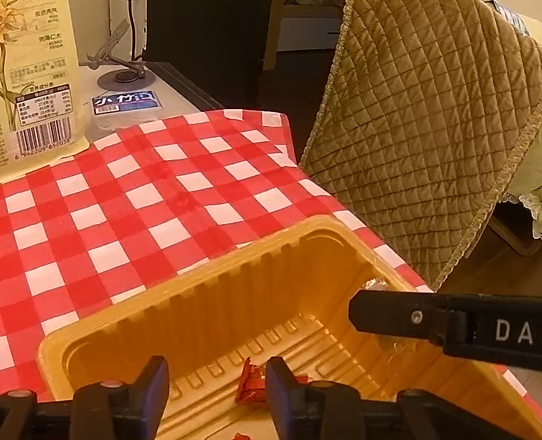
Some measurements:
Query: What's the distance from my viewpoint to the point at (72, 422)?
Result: 72 millimetres
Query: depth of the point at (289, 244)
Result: 277 millimetres
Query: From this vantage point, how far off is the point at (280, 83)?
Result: 2625 millimetres
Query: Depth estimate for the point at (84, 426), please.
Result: 71 millimetres
